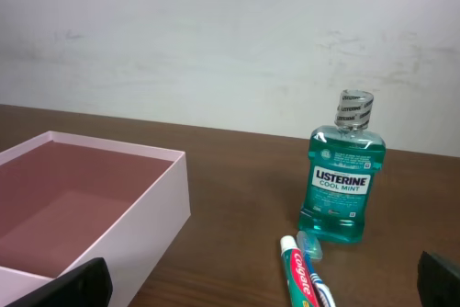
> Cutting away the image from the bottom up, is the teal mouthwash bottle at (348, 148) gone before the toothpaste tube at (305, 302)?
No
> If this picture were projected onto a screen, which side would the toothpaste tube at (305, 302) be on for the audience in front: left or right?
Right
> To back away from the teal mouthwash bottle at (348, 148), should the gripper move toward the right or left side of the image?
Left
